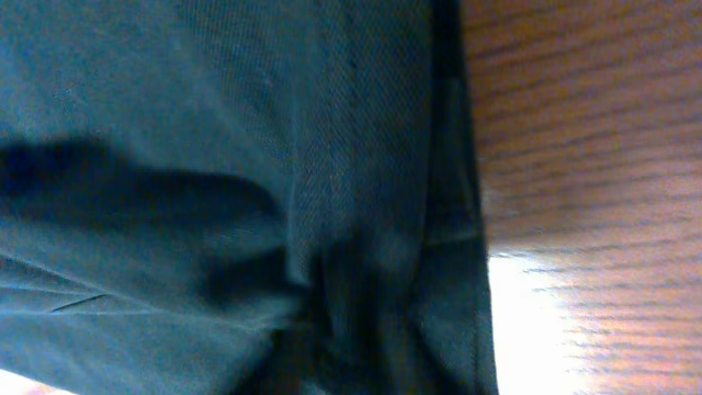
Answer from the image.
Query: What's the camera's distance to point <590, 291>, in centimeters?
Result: Approximately 9cm
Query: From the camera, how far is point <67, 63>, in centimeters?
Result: Approximately 11cm
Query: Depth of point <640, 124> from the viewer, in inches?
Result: Approximately 3in
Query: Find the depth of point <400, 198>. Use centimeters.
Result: Approximately 8cm
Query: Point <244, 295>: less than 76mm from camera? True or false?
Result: False
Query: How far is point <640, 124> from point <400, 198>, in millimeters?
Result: Approximately 49mm
